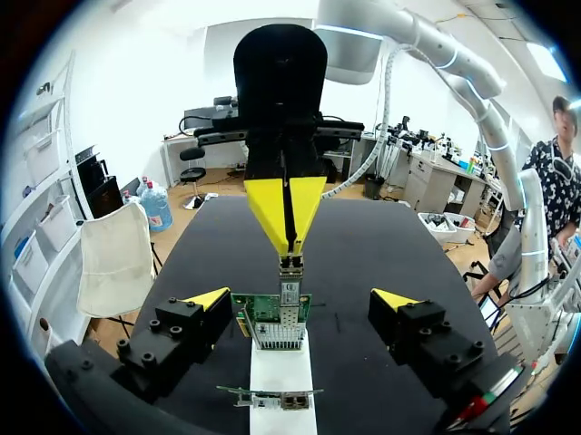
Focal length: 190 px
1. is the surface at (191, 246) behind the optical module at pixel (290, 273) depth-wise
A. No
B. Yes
B
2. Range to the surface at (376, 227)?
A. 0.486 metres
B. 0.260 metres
A
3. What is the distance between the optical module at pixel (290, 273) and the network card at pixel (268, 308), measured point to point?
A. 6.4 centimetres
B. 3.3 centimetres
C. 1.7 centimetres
A
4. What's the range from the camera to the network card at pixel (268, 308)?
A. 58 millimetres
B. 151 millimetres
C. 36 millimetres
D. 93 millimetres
B
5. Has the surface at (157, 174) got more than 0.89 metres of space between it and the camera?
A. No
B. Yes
B
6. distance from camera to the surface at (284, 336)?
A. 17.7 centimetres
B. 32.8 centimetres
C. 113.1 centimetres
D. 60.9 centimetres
A
